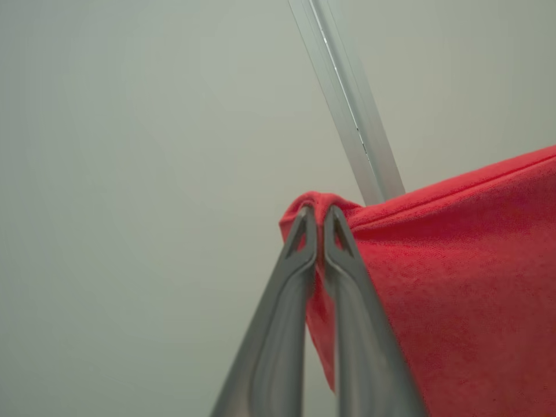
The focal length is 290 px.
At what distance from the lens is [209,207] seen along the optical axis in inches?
13.19

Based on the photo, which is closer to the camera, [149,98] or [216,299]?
[149,98]

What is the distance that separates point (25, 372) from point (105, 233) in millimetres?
172

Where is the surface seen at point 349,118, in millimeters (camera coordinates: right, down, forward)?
(91, -115, 347)

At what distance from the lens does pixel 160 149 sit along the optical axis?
0.312m

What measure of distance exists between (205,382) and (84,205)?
0.254m

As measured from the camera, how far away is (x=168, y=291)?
34.0cm

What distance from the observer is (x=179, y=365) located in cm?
35.6

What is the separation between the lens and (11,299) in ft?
1.000

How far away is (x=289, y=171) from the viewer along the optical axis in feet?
1.138

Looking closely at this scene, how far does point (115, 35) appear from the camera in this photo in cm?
29.6

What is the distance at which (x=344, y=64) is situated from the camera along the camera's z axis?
334mm

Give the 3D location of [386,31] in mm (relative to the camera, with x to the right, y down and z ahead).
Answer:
(137, -226, 335)

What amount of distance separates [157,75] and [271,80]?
0.395 ft

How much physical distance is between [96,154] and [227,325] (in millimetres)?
244

